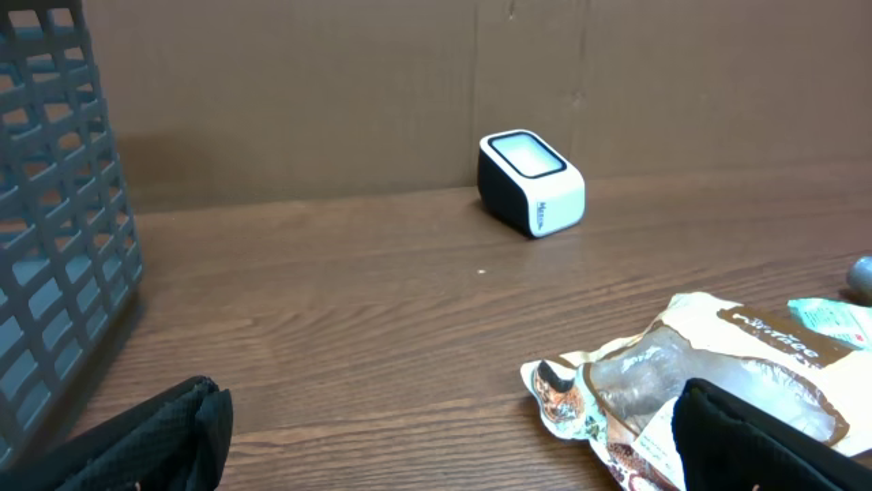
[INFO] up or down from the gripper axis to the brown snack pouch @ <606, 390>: down
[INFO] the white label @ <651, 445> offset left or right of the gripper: right 118 mm
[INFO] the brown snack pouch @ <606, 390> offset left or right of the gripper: right 106 mm
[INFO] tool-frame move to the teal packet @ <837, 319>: right 299 mm, down 121 mm and forward 201 mm
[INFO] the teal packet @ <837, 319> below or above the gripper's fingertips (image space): above
